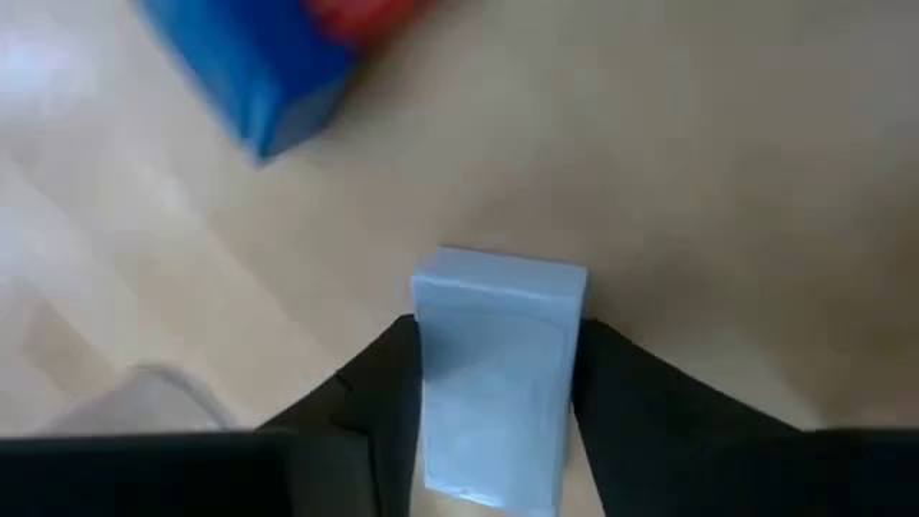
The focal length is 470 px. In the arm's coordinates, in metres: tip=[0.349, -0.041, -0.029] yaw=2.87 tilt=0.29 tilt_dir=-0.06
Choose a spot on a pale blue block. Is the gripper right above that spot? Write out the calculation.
Pale blue block: at (498, 365)
Going straight down, the gripper lands at: (502, 333)
Offset right in the image ≈ 0.003 m
Offset up in the image ≈ 0.005 m, ignoring height (the point only appears below the landing spot because of the viewpoint)
Image right, in the arm's axes = (cos(yaw), sin(yaw)) = (cos(2.87), sin(2.87)) = (-0.963, 0.268)
Image up, in the arm's axes = (-sin(yaw), cos(yaw)) = (-0.268, -0.963)
Move = offset right × image right + offset up × image up = 0.003 × (-0.963, 0.268) + 0.005 × (-0.268, -0.963) = (-0.004, -0.004) m
Goal = tip + move = (0.349, -0.041) + (-0.004, -0.004) = (0.345, -0.045) m
Distance to move = √((-0.004)² + (-0.004)²) = 0.006 m
Lined up (within 0.02 m)? 0.006 < 0.02, so yes
